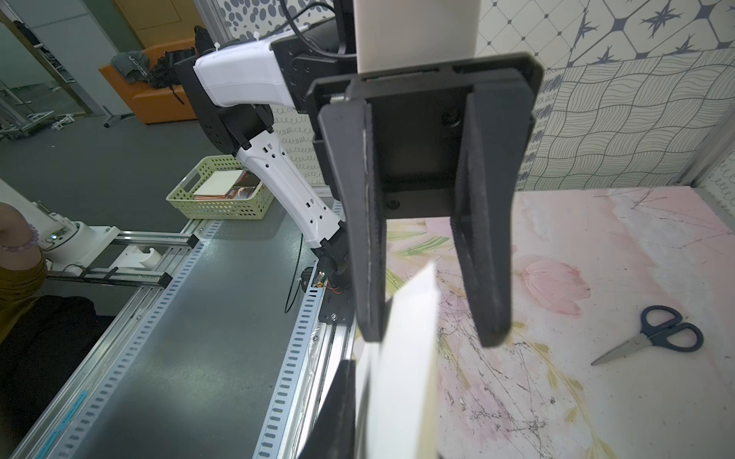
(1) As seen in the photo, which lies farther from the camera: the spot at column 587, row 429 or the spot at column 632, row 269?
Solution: spot at column 632, row 269
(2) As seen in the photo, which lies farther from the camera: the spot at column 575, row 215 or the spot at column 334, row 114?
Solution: spot at column 575, row 215
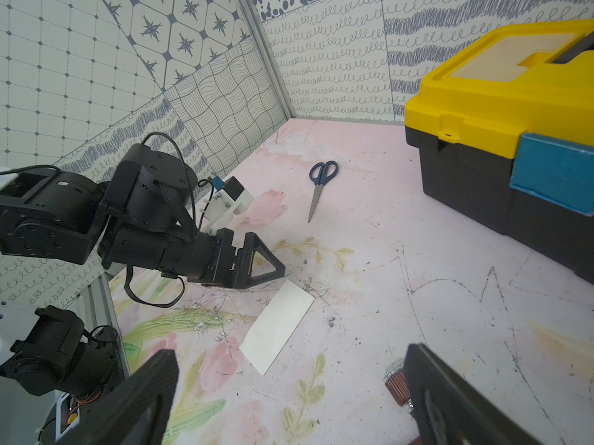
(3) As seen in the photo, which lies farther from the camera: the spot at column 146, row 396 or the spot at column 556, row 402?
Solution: spot at column 556, row 402
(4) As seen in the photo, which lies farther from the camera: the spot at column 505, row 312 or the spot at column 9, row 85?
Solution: spot at column 9, row 85
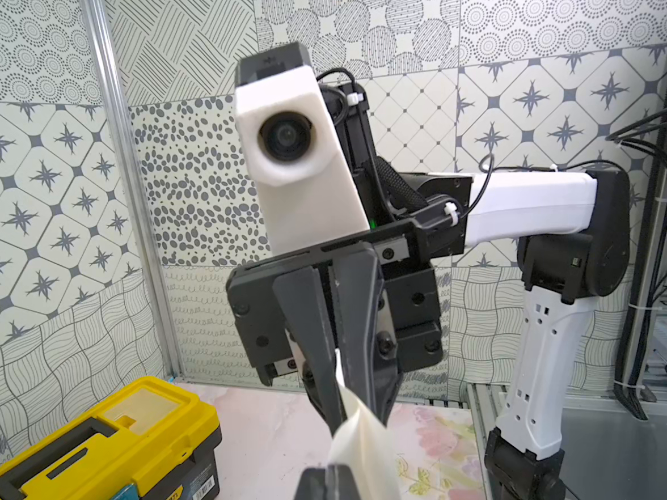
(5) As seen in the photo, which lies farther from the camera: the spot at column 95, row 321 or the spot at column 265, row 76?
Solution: spot at column 95, row 321
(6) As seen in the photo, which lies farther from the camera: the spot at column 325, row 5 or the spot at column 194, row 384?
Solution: spot at column 194, row 384
